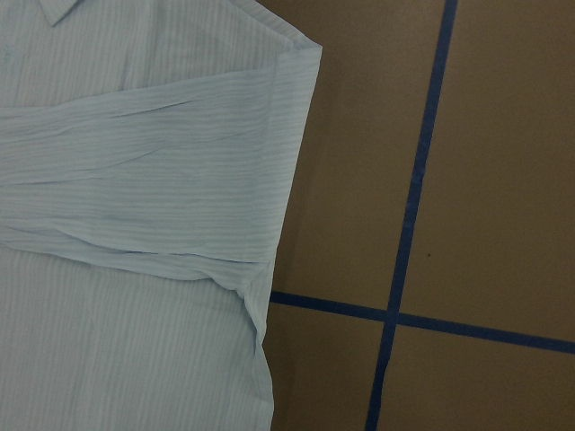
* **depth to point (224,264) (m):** 0.338
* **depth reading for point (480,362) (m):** 0.343
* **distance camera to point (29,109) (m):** 0.349
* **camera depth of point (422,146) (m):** 0.342
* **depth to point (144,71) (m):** 0.346
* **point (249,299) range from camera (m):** 0.333
